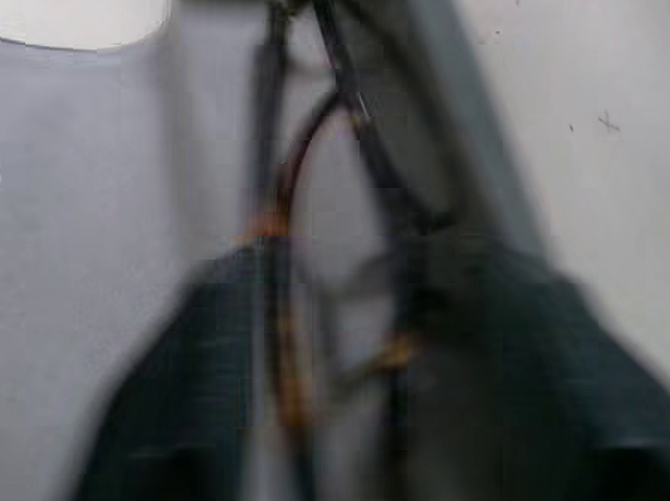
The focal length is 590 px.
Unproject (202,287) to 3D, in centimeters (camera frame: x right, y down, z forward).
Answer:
(-1.9, 0.5, 8.5)

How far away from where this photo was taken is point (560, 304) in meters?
0.079

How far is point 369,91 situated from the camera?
138 millimetres

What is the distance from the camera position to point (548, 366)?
0.235 ft

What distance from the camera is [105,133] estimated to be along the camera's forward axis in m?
0.133

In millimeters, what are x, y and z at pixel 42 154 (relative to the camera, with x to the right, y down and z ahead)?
(-67, -22, 131)

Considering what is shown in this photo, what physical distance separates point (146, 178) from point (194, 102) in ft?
0.071

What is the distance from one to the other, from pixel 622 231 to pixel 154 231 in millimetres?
103

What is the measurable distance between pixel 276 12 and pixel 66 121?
0.189 ft

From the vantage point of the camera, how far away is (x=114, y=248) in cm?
12.2

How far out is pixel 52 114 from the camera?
5.33 inches

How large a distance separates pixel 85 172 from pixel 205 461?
0.287ft

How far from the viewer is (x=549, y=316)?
7.7cm

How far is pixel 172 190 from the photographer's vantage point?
0.413 ft

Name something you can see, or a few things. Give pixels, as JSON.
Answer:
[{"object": "glasses", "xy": [342, 108]}]
